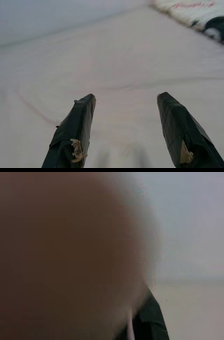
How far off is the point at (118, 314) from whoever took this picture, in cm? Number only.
10.2
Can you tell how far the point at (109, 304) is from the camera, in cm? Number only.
11.9
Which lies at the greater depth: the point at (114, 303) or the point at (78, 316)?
point at (78, 316)
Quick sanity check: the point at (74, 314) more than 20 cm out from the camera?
No.
